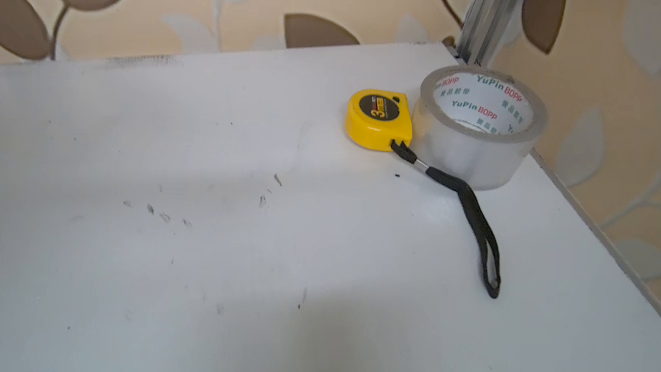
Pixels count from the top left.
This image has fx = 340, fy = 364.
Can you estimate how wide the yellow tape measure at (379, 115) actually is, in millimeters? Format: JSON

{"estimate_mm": 54}

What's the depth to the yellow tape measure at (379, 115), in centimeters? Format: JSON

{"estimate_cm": 28.1}

